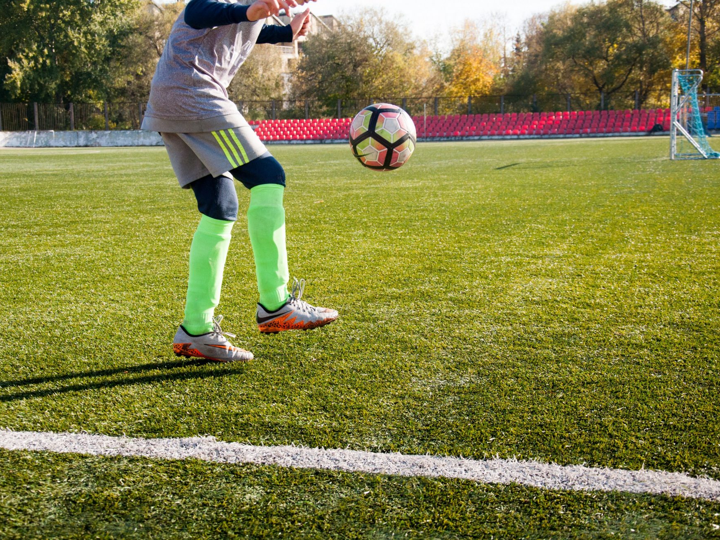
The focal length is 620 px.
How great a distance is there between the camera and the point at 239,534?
5.43 feet

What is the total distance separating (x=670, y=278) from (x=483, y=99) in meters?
47.9

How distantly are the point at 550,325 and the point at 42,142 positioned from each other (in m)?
43.9

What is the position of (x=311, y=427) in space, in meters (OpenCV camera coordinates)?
(-0.18, 0.58, 2.27)

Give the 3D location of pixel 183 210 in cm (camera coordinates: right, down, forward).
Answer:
(-240, -82, 839)

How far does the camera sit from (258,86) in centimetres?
5601

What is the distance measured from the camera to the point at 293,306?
3101mm

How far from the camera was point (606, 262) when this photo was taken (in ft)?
16.2

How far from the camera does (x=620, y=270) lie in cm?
468

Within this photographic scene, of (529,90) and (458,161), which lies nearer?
(458,161)

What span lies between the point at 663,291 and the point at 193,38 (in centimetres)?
326

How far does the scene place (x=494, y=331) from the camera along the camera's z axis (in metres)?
3.35

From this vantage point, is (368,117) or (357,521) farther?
(368,117)

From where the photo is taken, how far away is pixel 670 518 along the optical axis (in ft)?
5.65

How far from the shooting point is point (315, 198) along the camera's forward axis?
31.9ft

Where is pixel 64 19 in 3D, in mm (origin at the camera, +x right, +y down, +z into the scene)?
(-23555, -19983, 49042)

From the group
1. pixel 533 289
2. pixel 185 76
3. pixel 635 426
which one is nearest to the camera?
pixel 635 426

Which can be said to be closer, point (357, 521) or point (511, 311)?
point (357, 521)

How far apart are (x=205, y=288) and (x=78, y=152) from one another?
31.3 meters

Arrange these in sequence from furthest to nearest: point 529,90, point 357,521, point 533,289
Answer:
point 529,90, point 533,289, point 357,521

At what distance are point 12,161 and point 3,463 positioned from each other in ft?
74.1

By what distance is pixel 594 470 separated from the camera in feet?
6.41

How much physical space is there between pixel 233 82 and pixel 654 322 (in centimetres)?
5711
